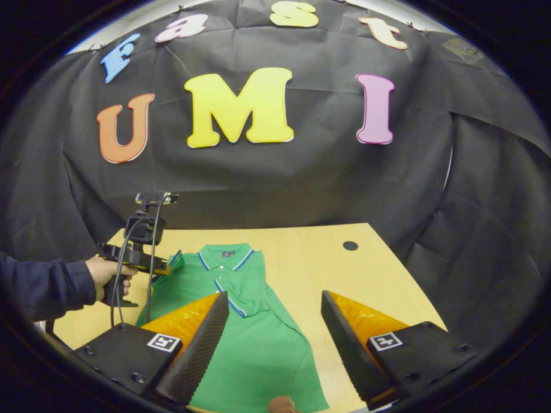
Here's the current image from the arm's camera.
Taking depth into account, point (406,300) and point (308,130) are 64.2 cm apart.
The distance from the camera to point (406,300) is 35.8 cm.
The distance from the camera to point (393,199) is 68.8 cm.
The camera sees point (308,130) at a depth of 56.8 cm.
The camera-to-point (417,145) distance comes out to 56.8 cm.
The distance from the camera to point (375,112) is 52.5 cm.
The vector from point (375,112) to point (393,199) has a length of 40.2 cm.
